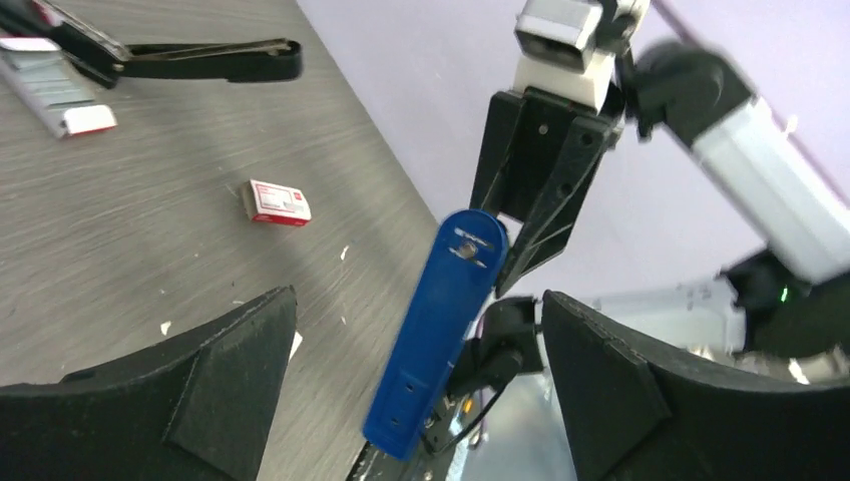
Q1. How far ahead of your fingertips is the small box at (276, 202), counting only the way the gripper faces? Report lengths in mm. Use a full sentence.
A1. The approach depth from the fingertips to the small box at (276, 202) is about 226 mm.

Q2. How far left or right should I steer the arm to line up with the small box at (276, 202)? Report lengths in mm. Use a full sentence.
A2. To be in line with the small box at (276, 202), the fingertips should slide 145 mm left.

